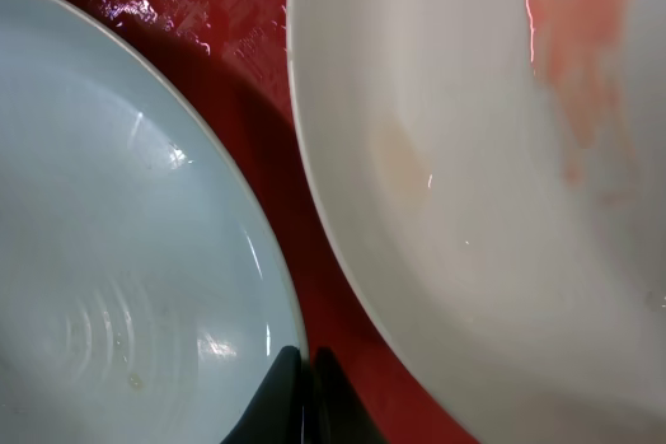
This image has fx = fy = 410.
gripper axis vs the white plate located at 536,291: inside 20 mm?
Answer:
No.
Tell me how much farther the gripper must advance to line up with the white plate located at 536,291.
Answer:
5 mm.
